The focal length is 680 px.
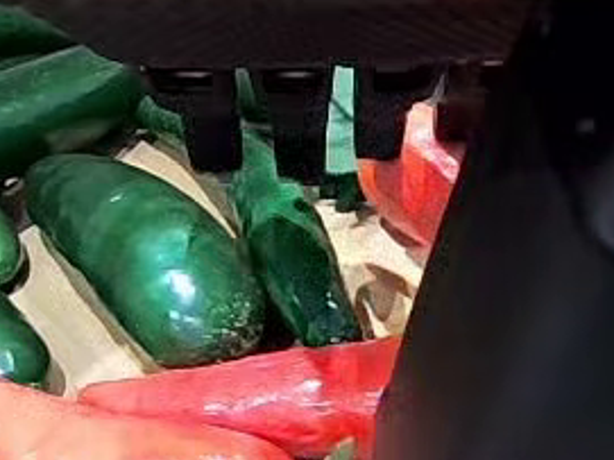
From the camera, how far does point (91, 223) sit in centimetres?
24.1

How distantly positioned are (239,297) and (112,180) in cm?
7.7

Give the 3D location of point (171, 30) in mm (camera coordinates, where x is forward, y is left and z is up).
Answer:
(75, 14, 21)

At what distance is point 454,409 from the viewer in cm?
6.4

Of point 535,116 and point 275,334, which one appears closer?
point 535,116

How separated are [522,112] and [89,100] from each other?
1.003 feet

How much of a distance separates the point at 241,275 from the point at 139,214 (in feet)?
0.14

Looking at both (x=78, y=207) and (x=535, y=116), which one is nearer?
(x=535, y=116)

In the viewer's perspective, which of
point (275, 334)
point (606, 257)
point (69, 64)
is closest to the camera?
point (606, 257)

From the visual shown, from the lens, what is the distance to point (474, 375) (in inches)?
2.43

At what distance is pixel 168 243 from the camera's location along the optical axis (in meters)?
0.22

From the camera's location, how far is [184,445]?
14.8 centimetres

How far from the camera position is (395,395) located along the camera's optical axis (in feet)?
0.26

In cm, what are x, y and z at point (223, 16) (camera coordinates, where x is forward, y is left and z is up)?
(7.0, 0.8, 2.1)

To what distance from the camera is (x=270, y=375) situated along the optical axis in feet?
0.53

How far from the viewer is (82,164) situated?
0.28 meters

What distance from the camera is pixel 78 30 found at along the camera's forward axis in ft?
0.24

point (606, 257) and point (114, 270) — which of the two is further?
point (114, 270)

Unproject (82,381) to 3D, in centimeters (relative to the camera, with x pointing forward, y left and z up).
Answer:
(22.5, 7.2, -4.9)

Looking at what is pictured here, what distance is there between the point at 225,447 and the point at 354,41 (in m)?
0.10

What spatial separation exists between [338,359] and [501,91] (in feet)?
0.36

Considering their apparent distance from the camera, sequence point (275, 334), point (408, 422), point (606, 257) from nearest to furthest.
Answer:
point (606, 257)
point (408, 422)
point (275, 334)
